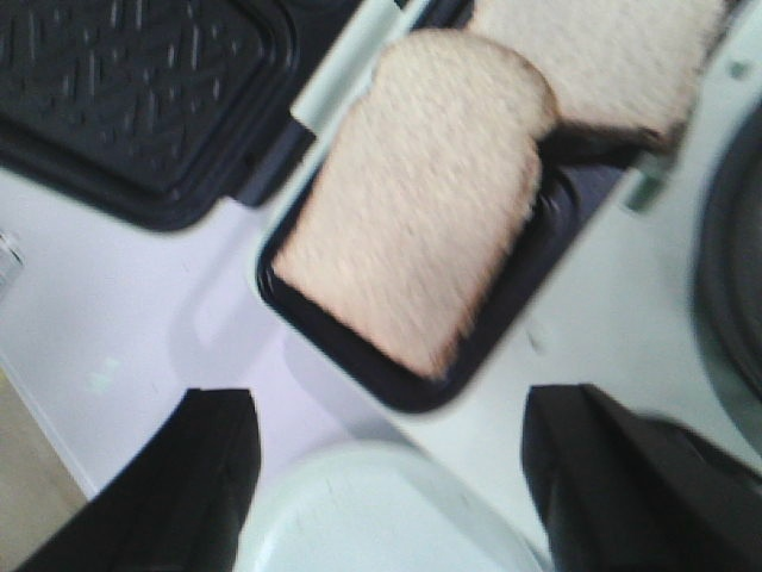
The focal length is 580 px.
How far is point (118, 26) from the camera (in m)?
0.241
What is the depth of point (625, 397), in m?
0.210
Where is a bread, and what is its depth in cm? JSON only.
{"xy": [413, 215], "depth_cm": 26.1}
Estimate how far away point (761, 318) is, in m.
0.186
